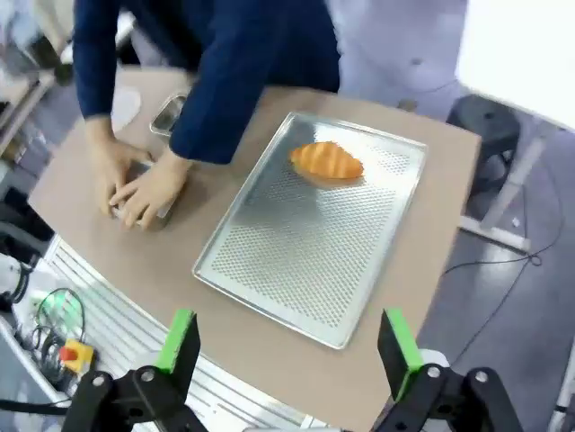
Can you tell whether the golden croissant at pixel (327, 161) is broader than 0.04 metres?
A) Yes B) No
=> A
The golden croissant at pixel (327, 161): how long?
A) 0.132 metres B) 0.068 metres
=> A
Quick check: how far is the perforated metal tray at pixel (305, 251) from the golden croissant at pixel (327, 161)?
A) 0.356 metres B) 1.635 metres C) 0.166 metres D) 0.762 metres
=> C
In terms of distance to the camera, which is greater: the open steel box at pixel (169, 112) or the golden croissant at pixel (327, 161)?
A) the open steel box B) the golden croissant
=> A
